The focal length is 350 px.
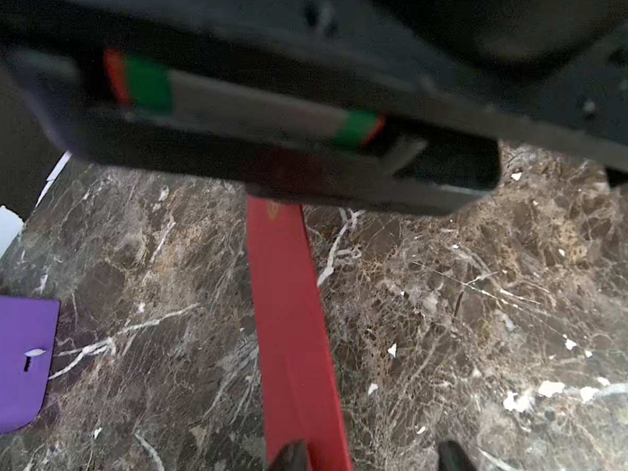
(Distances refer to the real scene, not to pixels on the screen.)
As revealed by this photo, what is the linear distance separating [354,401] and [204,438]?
122 mm

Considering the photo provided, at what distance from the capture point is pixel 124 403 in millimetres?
318

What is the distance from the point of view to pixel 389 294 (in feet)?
0.837

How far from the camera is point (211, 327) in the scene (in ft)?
1.014

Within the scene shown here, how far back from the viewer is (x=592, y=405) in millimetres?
181

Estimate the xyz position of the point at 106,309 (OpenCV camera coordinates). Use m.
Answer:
(-0.193, 0.067, 0.366)

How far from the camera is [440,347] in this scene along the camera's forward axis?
0.227m

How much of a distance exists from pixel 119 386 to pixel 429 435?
26.5cm

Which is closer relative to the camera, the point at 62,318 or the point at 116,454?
the point at 116,454

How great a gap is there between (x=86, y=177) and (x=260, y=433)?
35.1 centimetres

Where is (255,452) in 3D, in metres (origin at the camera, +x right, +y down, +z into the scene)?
(-0.041, 0.147, 0.256)

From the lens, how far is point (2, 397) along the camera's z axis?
13.02 inches

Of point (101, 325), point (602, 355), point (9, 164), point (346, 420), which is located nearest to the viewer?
point (602, 355)

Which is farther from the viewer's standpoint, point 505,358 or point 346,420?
point 346,420

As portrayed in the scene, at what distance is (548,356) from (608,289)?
5.5 cm

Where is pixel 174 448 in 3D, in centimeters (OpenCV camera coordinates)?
(-10.6, 15.6, 28.4)

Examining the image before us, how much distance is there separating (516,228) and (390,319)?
0.109m

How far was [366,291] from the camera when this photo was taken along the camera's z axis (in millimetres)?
263

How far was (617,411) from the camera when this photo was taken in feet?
0.573

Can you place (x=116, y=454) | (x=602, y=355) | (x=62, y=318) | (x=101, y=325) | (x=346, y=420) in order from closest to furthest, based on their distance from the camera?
(x=602, y=355) < (x=346, y=420) < (x=116, y=454) < (x=101, y=325) < (x=62, y=318)

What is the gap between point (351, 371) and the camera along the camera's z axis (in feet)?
0.811

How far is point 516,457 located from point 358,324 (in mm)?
126

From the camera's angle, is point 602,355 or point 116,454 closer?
point 602,355
